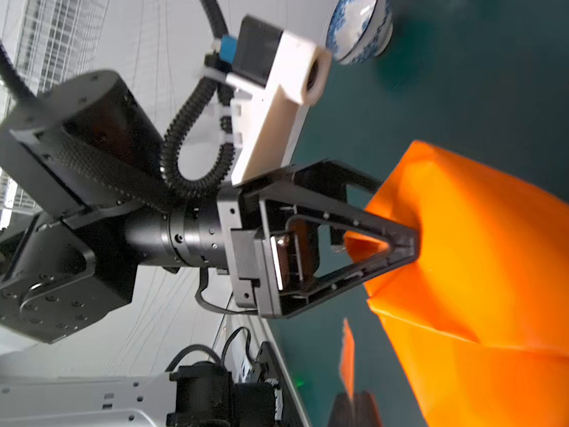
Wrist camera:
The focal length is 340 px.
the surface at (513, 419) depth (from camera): 97 mm
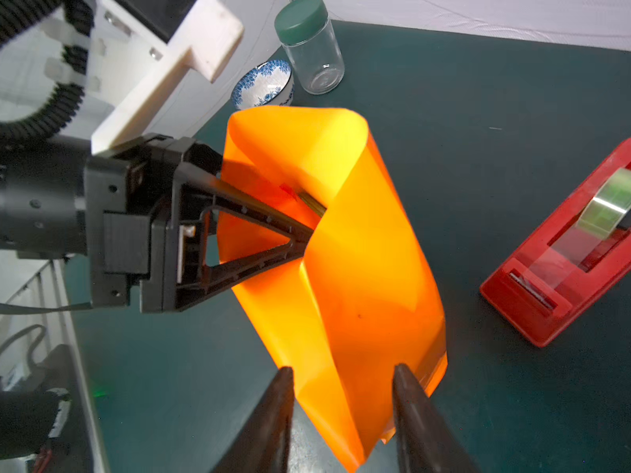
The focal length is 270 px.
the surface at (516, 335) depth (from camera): 212 mm
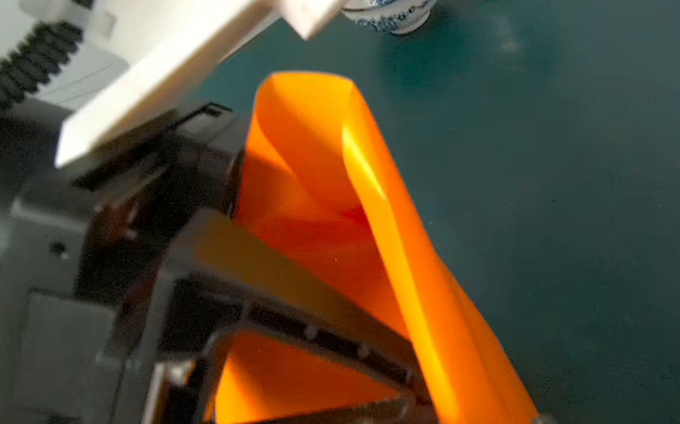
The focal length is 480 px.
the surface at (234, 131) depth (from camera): 157 mm
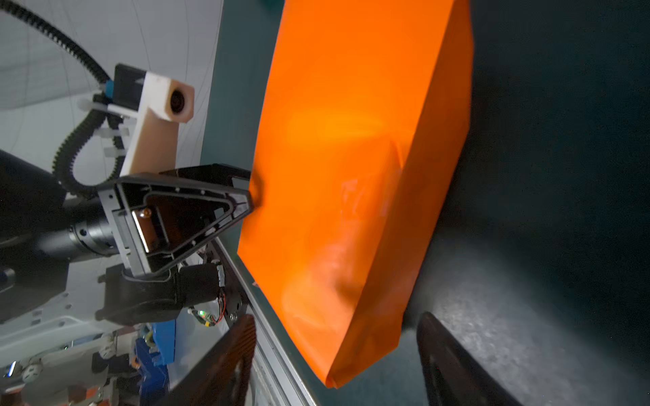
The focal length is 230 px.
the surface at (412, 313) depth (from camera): 167 mm
